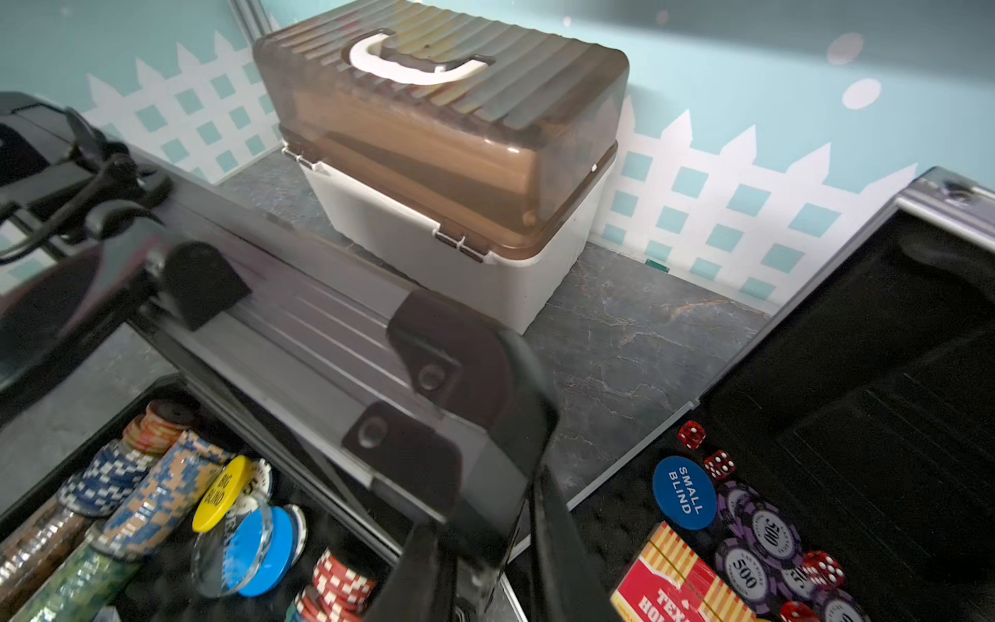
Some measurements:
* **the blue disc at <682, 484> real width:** 48 millimetres
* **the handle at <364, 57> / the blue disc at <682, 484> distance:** 418 millimetres
